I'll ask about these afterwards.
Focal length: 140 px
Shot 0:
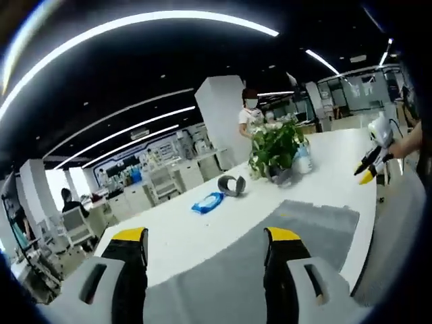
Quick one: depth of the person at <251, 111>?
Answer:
The distance between the lens and the person at <251, 111> is 1.72 m.
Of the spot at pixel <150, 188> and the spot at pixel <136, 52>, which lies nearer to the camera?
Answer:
Out of the spot at pixel <150, 188> and the spot at pixel <136, 52>, closest to the camera is the spot at pixel <136, 52>.
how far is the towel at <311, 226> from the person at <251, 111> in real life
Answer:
The actual distance between the person at <251, 111> and the towel at <311, 226> is close to 1.66 m.
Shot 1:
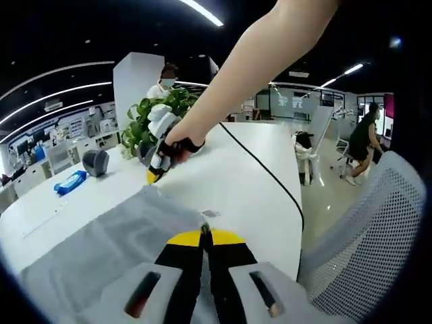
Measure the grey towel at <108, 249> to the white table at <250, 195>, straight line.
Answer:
The Euclidean distance from the grey towel at <108, 249> to the white table at <250, 195> measures 0.32 m.
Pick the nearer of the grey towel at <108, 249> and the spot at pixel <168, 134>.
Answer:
Comparing how far the grey towel at <108, 249> and the spot at pixel <168, 134> are from the camera, the nearer is the grey towel at <108, 249>.
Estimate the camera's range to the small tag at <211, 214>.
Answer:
The distance between the camera and the small tag at <211, 214> comes out to 0.27 m.
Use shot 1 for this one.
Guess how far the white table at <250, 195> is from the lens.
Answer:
The white table at <250, 195> sits 0.32 m from the camera.
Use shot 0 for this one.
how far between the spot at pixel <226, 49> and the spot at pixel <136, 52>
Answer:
The estimated distance from the spot at pixel <136, 52> to the spot at pixel <226, 49> is 1.89 m.
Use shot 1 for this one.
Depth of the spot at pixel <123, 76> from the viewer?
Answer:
From where the picture was taken, the spot at pixel <123, 76> is about 2.54 m away.
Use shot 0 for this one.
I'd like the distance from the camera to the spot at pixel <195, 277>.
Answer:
The distance between the lens and the spot at pixel <195, 277> is 0.31 m.
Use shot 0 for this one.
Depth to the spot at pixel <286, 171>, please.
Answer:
The distance between the lens and the spot at pixel <286, 171> is 0.61 m.
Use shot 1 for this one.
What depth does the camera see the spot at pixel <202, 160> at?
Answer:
The depth of the spot at pixel <202, 160> is 0.55 m.
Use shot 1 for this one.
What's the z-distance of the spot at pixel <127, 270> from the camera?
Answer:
The camera is separated from the spot at pixel <127, 270> by 0.14 m.
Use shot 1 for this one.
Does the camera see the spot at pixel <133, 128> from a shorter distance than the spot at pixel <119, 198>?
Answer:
No
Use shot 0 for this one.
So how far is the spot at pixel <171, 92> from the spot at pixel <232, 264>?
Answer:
Measured point to point, the spot at pixel <171, 92> and the spot at pixel <232, 264> are 4.26 m apart.
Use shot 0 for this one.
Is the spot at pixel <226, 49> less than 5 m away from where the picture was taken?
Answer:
Yes
